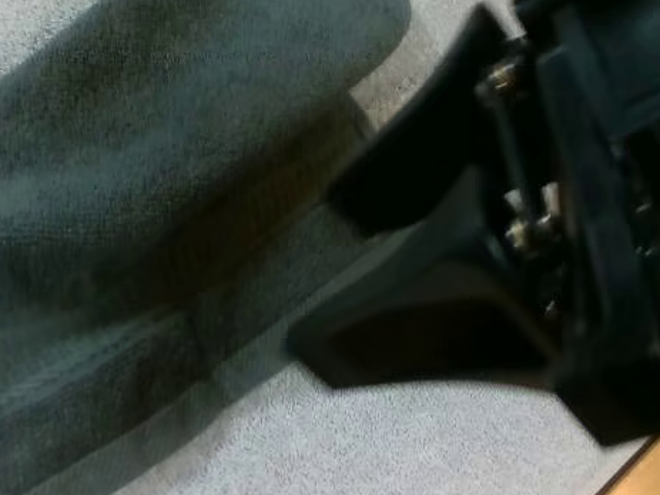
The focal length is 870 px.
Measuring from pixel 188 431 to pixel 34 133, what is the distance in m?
0.117

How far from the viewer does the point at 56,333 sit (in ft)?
0.951

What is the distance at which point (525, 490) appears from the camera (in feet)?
1.244

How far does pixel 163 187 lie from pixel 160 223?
0.042 ft

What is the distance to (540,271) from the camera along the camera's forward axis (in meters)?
0.172

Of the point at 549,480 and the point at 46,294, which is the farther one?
the point at 549,480

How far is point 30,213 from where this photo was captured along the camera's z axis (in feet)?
0.934

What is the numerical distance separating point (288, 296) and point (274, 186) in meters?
0.045

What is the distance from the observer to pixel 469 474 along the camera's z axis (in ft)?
1.207

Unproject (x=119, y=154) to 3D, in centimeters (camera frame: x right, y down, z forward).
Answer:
(-7.4, -3.3, 30.6)

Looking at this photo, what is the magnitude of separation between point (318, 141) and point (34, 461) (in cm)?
17.3

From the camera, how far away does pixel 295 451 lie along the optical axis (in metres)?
0.332

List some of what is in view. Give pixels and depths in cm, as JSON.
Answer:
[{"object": "towel", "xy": [119, 213], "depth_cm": 30.0}]

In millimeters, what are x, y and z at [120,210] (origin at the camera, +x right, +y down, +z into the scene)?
(-73, -13, 301)

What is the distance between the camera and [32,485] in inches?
10.88

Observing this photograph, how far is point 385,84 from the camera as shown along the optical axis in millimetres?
409
